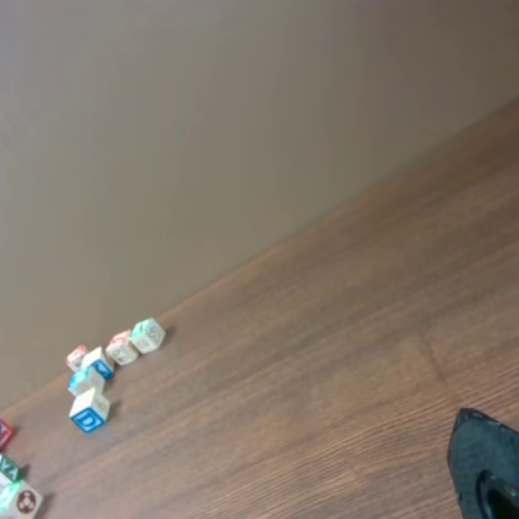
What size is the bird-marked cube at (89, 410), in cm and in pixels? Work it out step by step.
Physical size ≈ 4.1 cm
Edge pixels: (76, 424), (103, 397)
Apparent size = sqrt((103 - 76)^2 + (424 - 397)^2) = 38 px
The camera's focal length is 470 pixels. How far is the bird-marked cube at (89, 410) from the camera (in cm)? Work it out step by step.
Depth = focal length * physical size / apparent size = 470 * 4.1 / 38 = 50.7 cm
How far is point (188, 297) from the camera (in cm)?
66.9
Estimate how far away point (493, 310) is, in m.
0.331
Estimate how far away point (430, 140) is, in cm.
59.5
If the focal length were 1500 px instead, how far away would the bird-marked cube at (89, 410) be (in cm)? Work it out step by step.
Depth = focal length * physical size / apparent size = 1500 * 4.1 / 38 = 161.8 cm
